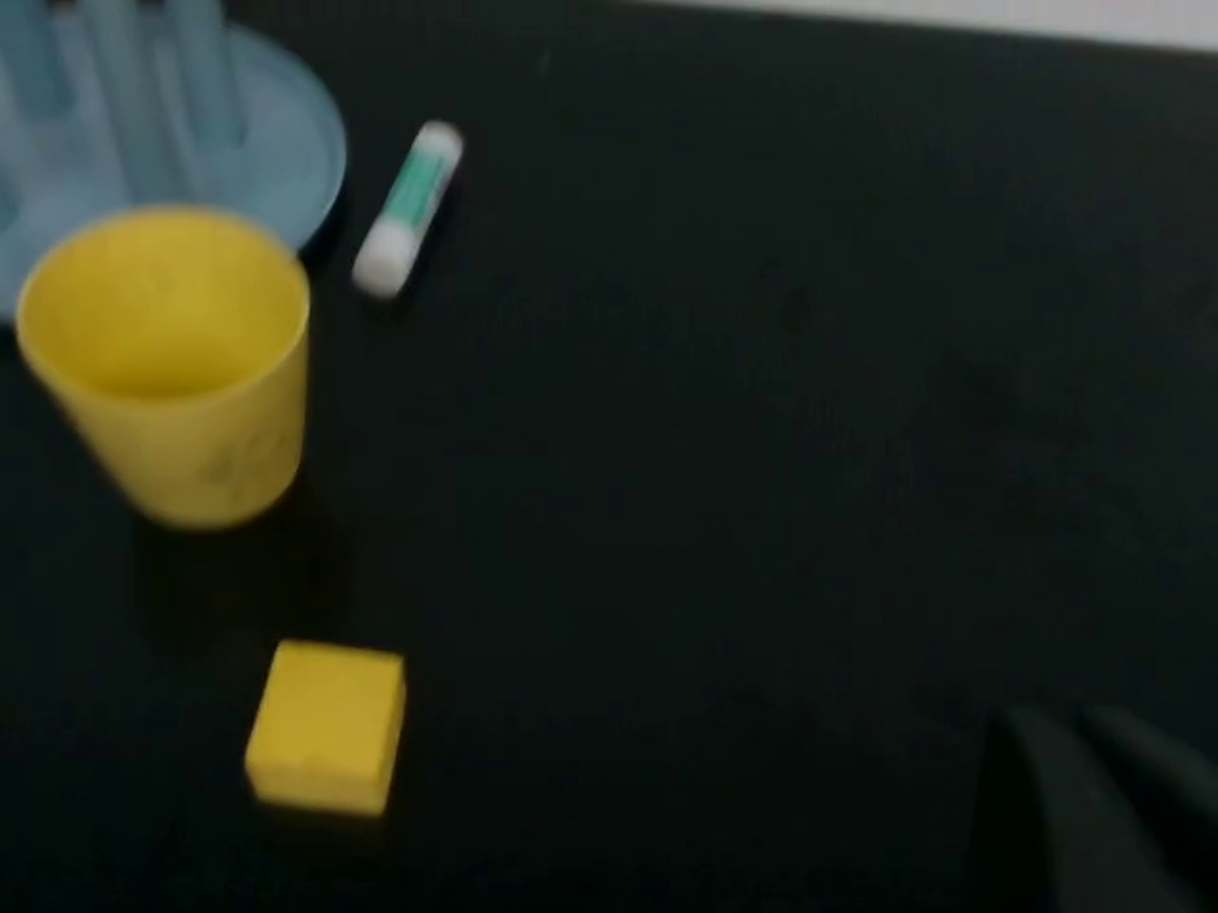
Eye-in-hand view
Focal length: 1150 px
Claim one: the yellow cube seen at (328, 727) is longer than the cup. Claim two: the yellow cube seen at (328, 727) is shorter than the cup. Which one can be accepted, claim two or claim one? claim two
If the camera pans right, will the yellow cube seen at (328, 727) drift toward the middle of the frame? no
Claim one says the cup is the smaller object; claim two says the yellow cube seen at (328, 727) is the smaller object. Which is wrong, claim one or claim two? claim one
